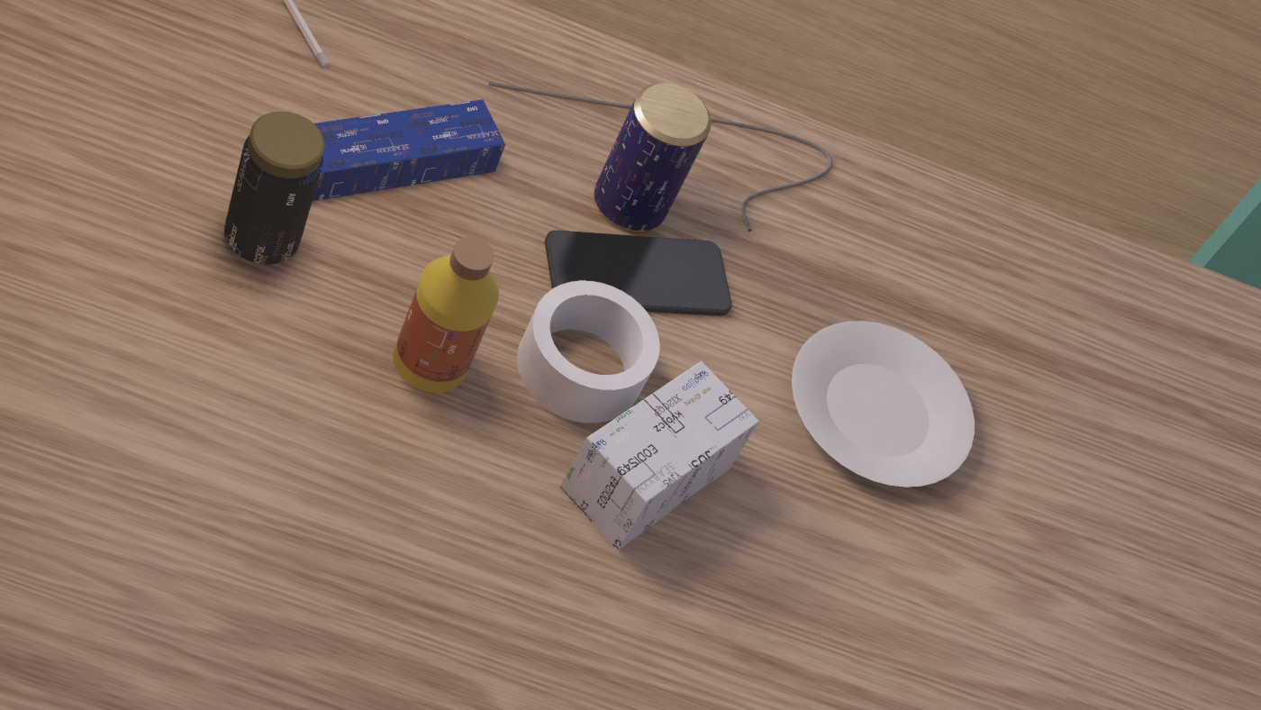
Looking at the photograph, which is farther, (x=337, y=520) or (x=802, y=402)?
(x=802, y=402)

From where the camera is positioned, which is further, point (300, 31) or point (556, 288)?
point (300, 31)

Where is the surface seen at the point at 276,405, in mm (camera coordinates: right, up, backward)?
(-265, -37, -1536)

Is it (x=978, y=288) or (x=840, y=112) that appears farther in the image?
(x=840, y=112)

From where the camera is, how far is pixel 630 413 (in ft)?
5.050

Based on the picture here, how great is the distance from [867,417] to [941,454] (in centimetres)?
6.7

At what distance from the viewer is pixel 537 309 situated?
5.250 ft

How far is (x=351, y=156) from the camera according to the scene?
5.396 feet

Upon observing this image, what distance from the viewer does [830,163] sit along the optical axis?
6.083 ft

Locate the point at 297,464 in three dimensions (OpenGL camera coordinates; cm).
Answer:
(-24.5, -8.0, -151.2)

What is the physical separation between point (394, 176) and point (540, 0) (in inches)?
61.80

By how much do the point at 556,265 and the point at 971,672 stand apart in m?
0.464

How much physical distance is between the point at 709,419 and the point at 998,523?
0.935ft

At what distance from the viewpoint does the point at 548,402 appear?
160.3 cm

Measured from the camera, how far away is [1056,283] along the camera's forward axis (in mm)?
1860

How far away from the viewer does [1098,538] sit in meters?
1.705

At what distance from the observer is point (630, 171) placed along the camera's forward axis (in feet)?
5.527
